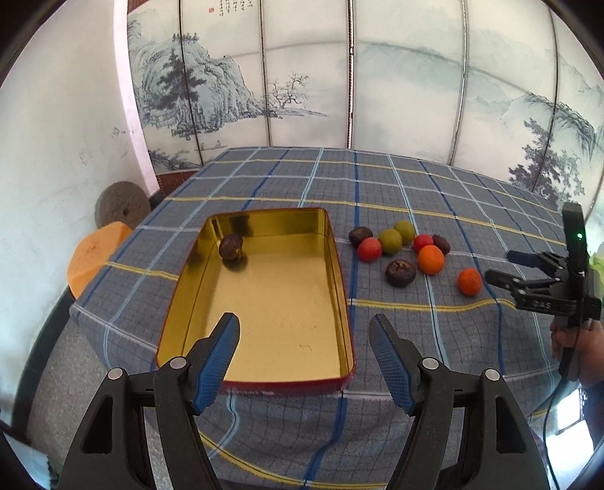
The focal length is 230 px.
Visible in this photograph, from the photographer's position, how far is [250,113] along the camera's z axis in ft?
3.60

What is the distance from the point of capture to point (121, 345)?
0.21m

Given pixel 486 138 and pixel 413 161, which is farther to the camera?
pixel 486 138

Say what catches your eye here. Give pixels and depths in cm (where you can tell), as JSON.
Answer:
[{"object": "grey round stone", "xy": [120, 205], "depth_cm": 120.1}, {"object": "tablecloth", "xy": [377, 189], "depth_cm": 47.0}, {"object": "orange stool", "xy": [94, 260]}, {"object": "painted folding screen", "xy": [302, 75], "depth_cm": 84.4}, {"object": "gold-lined red tin", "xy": [264, 371], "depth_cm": 20.7}]

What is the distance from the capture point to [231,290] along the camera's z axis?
28.2 centimetres

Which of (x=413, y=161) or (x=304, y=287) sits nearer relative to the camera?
(x=304, y=287)

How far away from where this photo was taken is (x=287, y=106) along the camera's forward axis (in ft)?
3.28

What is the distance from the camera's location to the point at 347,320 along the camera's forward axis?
193mm

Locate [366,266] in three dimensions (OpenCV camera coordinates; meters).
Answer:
(0.087, 0.015, 0.307)

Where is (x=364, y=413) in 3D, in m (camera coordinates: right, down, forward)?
(0.057, 0.145, 0.171)

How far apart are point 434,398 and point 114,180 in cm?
186.8

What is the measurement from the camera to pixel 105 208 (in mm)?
1085

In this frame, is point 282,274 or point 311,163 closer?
point 282,274

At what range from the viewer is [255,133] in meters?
1.18

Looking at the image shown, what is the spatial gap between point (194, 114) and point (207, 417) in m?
1.50

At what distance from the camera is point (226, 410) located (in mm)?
195

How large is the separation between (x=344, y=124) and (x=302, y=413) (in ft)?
3.45

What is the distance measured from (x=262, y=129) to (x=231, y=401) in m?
1.30
